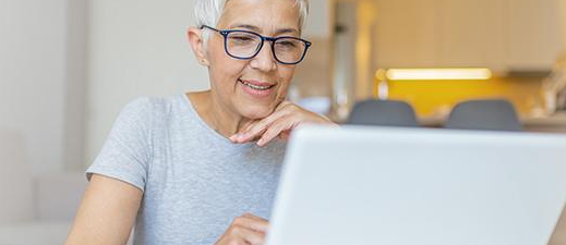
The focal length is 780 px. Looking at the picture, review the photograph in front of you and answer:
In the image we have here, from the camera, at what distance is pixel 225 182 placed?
53.2 inches

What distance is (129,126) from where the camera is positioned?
1269mm

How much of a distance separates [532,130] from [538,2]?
10.9 ft

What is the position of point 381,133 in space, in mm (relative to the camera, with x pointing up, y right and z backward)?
(-8, 69, -551)

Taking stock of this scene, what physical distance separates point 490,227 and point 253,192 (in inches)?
28.1

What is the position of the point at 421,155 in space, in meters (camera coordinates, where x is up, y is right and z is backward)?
(-0.02, 0.10, -0.59)

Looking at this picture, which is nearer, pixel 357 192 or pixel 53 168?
pixel 357 192

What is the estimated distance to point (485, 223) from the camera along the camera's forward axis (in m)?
0.69

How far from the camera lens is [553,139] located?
653 mm

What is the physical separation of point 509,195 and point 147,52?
348cm

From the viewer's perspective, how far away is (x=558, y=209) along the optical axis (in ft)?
2.45

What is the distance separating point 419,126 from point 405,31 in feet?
10.5

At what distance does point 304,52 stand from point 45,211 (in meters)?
1.99

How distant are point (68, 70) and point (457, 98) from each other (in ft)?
14.8

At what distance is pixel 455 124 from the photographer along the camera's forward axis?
3077 millimetres

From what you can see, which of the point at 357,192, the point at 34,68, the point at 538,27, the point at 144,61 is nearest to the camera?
the point at 357,192

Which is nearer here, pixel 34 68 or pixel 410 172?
pixel 410 172

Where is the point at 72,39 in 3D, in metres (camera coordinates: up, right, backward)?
(0.42, -1.06, -3.87)

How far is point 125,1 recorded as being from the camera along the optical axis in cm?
404

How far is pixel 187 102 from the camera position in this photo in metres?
1.39

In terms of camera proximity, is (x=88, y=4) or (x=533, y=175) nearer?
(x=533, y=175)

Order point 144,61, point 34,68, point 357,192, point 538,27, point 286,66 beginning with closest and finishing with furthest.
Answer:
point 357,192 < point 286,66 < point 34,68 < point 144,61 < point 538,27

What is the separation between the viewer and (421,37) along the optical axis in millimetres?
7151
